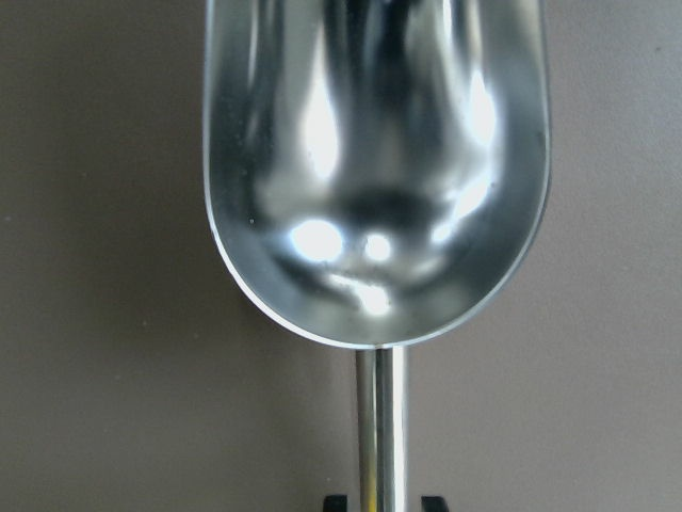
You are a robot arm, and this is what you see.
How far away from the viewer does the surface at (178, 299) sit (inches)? 7.4 in or so.
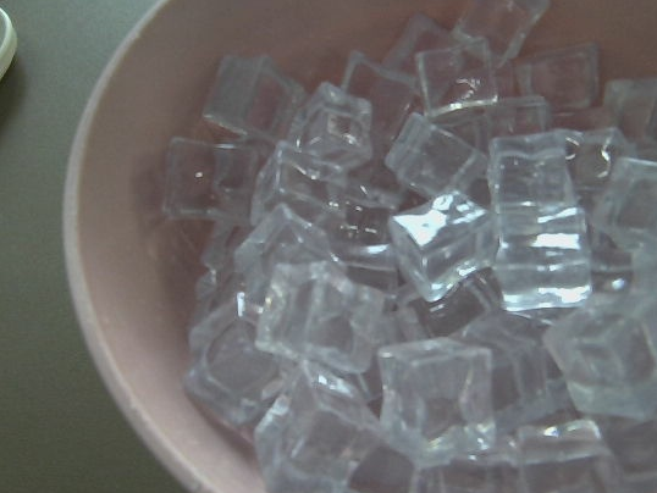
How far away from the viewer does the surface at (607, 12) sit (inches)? 7.5 in or so.
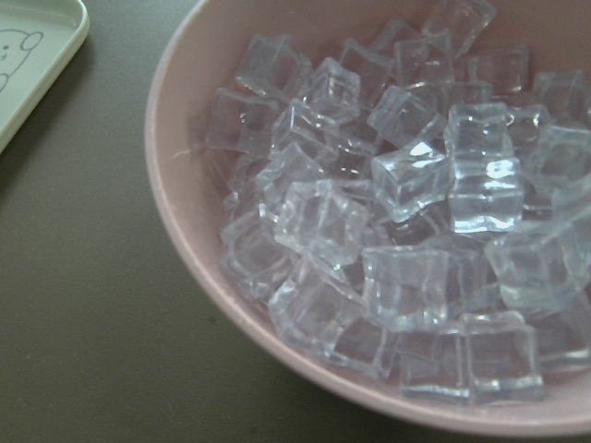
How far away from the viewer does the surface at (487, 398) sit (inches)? 5.2 in or so.
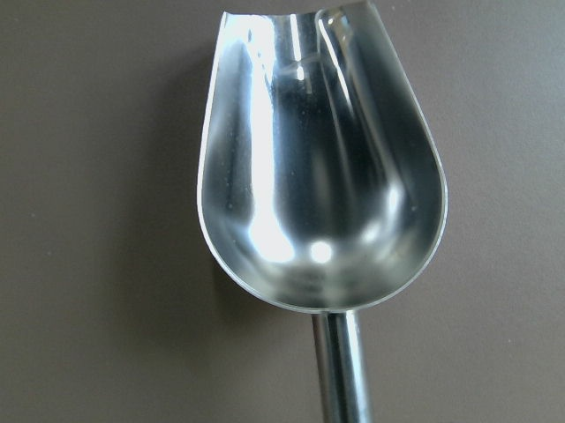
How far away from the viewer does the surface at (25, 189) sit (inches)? 7.7 in or so.
